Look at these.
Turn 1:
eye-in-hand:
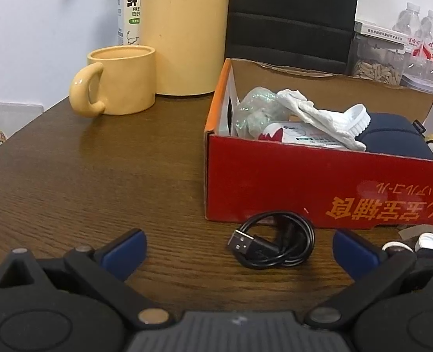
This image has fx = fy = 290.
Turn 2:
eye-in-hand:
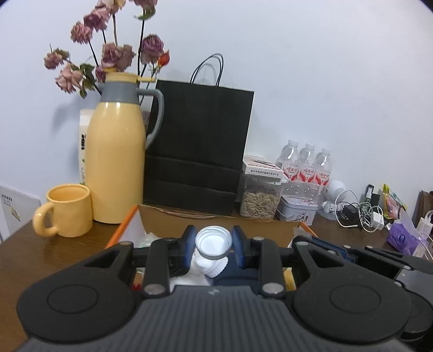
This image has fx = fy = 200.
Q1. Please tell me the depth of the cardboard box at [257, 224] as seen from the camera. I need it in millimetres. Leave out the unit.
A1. 379

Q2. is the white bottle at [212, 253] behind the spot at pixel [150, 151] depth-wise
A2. nope

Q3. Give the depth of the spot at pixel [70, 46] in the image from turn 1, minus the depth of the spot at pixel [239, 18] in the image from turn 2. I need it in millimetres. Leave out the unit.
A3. 187

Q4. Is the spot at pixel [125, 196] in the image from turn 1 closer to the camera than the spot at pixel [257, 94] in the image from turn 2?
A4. yep

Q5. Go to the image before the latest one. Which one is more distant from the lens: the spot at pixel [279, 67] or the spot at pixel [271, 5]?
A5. spot at pixel [271, 5]

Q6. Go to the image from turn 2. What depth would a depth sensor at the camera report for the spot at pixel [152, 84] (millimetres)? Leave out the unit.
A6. 515

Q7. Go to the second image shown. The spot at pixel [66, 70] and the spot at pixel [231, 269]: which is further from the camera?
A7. spot at pixel [66, 70]

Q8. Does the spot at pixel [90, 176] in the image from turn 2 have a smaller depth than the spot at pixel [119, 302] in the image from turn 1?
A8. nope

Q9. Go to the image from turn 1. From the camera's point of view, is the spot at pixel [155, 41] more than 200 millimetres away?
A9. yep

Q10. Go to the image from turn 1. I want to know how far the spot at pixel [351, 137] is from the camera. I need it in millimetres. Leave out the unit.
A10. 224

